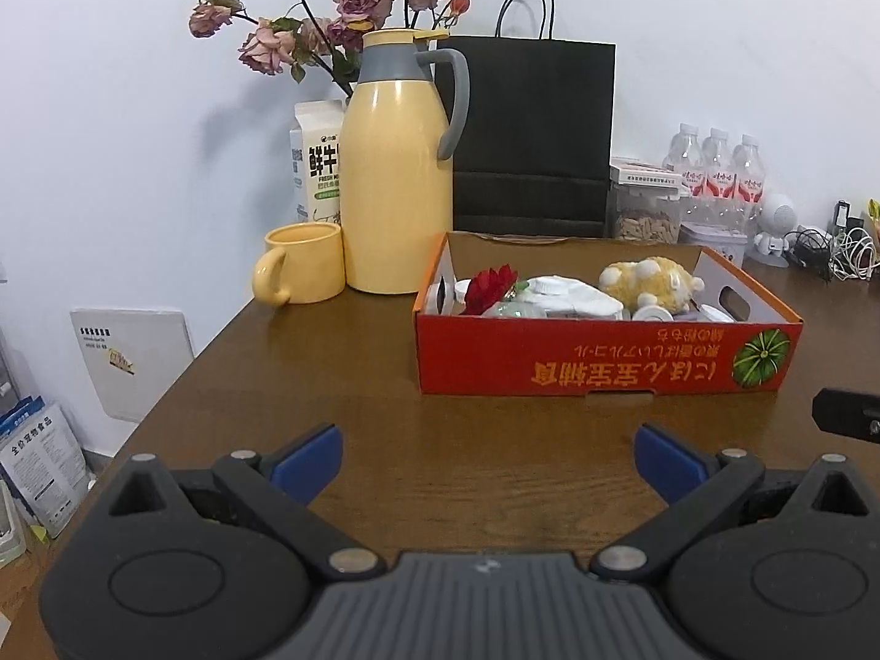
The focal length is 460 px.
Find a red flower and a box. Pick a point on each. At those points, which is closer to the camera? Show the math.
Red flower: pixel (486, 289), depth ≈ 37.9 cm
Box: pixel (479, 356), depth ≈ 34.1 cm
Compare the depths: 34.1 < 37.9
Closer to the camera: box
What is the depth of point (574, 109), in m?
0.59
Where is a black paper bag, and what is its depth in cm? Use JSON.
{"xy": [534, 147], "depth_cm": 62.0}
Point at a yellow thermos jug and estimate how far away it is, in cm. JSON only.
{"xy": [398, 142], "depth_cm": 47.2}
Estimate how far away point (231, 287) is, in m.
0.81
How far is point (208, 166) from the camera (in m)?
0.71
